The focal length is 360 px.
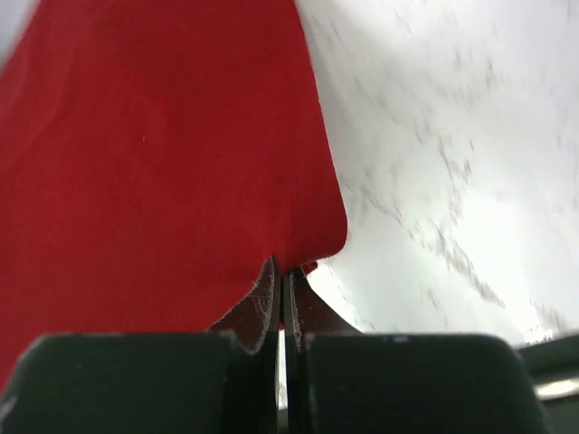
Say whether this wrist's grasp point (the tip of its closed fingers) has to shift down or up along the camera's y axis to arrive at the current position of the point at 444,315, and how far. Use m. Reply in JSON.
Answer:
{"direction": "down", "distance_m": 0.077}

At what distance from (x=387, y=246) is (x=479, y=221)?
3.57 inches

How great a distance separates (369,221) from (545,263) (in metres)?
0.163

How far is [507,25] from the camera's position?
0.321 m

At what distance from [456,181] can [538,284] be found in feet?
0.389

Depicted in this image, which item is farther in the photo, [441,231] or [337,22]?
[337,22]

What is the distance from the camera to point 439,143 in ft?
1.145

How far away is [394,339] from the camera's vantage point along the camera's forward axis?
0.113ft

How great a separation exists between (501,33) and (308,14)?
0.198m

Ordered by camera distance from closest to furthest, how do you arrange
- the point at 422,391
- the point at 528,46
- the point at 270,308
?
1. the point at 422,391
2. the point at 270,308
3. the point at 528,46

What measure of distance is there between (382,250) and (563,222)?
161 millimetres

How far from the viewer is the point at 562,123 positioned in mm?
307

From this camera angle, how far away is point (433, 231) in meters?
0.354

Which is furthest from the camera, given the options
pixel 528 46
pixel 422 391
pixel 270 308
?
pixel 528 46

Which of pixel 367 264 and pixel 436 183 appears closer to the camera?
pixel 436 183

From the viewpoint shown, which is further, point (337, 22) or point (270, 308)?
point (337, 22)

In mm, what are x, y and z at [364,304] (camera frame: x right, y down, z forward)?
(84, 95, 387)

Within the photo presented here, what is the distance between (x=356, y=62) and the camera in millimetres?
379

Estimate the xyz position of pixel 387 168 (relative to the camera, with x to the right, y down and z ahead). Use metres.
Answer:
(0.105, -0.052, 0.370)

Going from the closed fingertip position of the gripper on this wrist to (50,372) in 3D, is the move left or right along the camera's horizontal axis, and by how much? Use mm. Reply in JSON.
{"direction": "left", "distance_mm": 20}

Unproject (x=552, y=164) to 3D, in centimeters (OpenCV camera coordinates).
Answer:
(23.6, -4.8, 31.1)

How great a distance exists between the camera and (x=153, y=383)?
31mm

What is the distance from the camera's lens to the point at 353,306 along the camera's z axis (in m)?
0.392

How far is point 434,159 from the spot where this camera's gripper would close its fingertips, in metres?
0.263

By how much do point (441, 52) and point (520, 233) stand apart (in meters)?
0.189

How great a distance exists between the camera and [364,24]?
0.375m

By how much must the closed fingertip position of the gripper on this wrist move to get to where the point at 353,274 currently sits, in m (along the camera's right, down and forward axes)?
(0.074, 0.042, 0.241)
